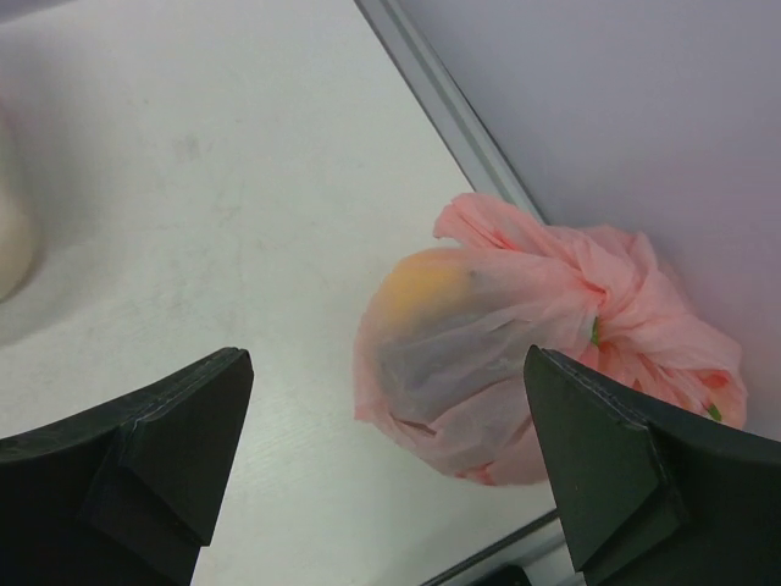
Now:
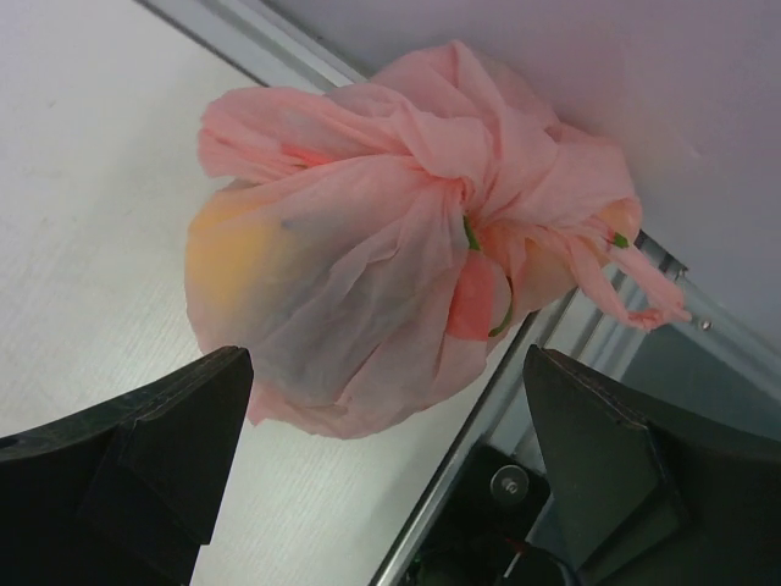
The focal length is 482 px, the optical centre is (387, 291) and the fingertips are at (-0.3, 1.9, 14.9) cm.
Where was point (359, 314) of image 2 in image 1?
[491, 349]
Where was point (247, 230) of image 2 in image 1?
[444, 269]
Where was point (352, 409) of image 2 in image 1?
[438, 434]
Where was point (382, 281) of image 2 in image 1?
[518, 333]
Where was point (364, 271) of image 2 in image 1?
[509, 322]
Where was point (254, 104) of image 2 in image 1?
[488, 205]
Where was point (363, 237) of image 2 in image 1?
[519, 302]
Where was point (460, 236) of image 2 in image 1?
[588, 328]
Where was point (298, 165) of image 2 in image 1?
[498, 246]
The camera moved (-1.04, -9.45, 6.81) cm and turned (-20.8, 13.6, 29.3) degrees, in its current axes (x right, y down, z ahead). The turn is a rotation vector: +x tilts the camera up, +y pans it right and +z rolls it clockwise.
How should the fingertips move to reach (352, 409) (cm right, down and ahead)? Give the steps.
Match in image 1: (438, 434)
Lens distortion: small
Without the rotation = (438, 434) rotated by (20.8, -13.6, -29.3) degrees = (345, 248)
Disparity in y = 248 − 409 = -161 px
Pixels from centre = 248 − 291 = -43 px
Depth = (focal length × move down − pixels from centre × move ahead) ÷ disparity = (482 × (-9.45) − (-43) × 6.81) ÷ (-161) = (-4554.9 − (-292.83)) ÷ (-161) = -4262.07 ÷ (-161) = 26.5 cm
Right of the camera = (x − centre x) × depth ÷ focal length = (352 − 387) × 26.5 ÷ 482 = -1.9 cm
Down from the camera = (y − centre y) × depth ÷ focal length = (409 − 291) × 26.5 ÷ 482 = 6.5 cm
From the fingertips = (right, down, depth) − fingertips = (-1.9, 6.5, 26.5) − (-0.3, 1.9, 14.9) = (-1.6, 4.6, 11.6) cm
Would closing now pinch that exact spot? no
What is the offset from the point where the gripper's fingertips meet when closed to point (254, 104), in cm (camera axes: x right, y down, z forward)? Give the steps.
Match in image 1: (488, 205)
Lens distortion: small
Without the rotation = (488, 205) rotated by (20.8, -13.6, -29.3) degrees = (271, -4)
Disparity in y = -4 − 104 = -108 px
Pixels from centre = -4 − 291 = -295 px
Depth = (focal length × move down − pixels from centre × move ahead) ÷ disparity = (482 × (-9.45) − (-295) × 6.81) ÷ (-108) = (-4554.9 − (-2008.95)) ÷ (-108) = -2545.95 ÷ (-108) = 23.6 cm
Right of the camera = (x − centre x) × depth ÷ focal length = (254 − 387) × 23.6 ÷ 482 = -6.5 cm
Down from the camera = (y − centre y) × depth ÷ focal length = (104 − 291) × 23.6 ÷ 482 = -9.2 cm
From the fingertips = (right, down, depth) − fingertips = (-6.5, -9.2, 23.6) − (-0.3, 1.9, 14.9) = (-6.2, -11.1, 8.7) cm
Would closing now pinch that exact spot? no
